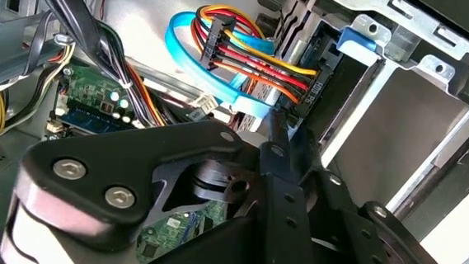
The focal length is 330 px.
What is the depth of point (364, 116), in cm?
27.4
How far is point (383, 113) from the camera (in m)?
0.25
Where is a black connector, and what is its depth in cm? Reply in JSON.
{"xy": [222, 22], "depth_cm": 13.8}
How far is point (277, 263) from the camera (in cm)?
7.1
